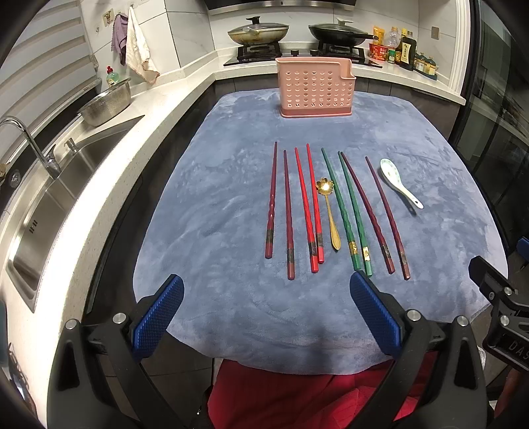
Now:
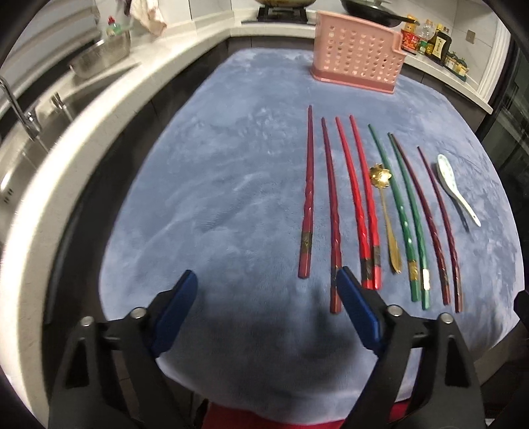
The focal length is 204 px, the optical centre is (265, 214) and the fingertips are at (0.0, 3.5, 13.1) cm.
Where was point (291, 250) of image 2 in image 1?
[260, 241]
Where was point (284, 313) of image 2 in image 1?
[257, 280]
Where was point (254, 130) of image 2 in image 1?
[235, 167]
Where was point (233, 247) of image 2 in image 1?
[224, 243]
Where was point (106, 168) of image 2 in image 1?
[132, 201]
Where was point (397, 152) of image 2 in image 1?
[344, 165]
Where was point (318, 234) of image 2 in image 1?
[278, 230]
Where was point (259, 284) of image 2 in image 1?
[240, 263]
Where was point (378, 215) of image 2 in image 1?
[322, 213]
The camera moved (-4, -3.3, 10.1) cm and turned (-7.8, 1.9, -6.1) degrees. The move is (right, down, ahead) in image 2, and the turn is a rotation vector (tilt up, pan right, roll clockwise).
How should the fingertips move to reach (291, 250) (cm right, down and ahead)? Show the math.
Same point in image 1: (260, 241)
Lens distortion: small
Without the rotation = (260, 241) rotated by (7.8, -1.9, 6.1) degrees = (252, 212)
Disparity in x = 252 − 291 = -39 px
Pixels from centre = 252 − 265 = -13 px
Depth = (focal length × move right − pixels from centre × move ahead) ÷ disparity = (204 × (-4) − (-13) × 10.1) ÷ (-39) = (-816 − (-131.3)) ÷ (-39) = -684.7 ÷ (-39) = 17.6 cm
Right of the camera = (x − centre x) × depth ÷ focal length = (291 − 265) × 17.6 ÷ 204 = 2.2 cm
Down from the camera = (y − centre y) × depth ÷ focal length = (250 − 214) × 17.6 ÷ 204 = 3.1 cm
From the fingertips = (right, down, depth) − fingertips = (2.2, 3.1, 17.6) − (0.0, 3.5, 13.1) = (2.2, -0.4, 4.5) cm
Would closing now pinch that exact spot? no
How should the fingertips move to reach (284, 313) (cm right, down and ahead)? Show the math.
Same point in image 1: (257, 280)
Lens distortion: too large to triangulate
Depth by eye ≈ 14.6 cm
Right of the camera ≈ 1.6 cm
Down from the camera ≈ 7.8 cm
From the fingertips = (right, down, depth) − fingertips = (1.6, 7.8, 14.6) − (0.0, 3.5, 13.1) = (1.6, 4.3, 1.5) cm
Would closing now pinch that exact spot? no
